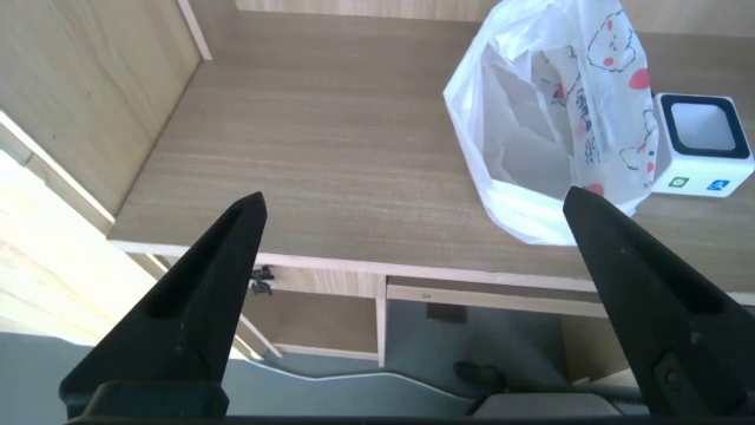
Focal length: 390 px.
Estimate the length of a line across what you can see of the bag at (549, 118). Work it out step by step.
True span ≈ 21.9 cm
Edge pixels: (461, 149), (649, 84)
Apparent span = √((649 - 461)² + (149 - 84)²) = 199 px
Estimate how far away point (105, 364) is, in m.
0.068
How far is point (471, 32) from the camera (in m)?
0.642
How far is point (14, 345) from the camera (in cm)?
107.1
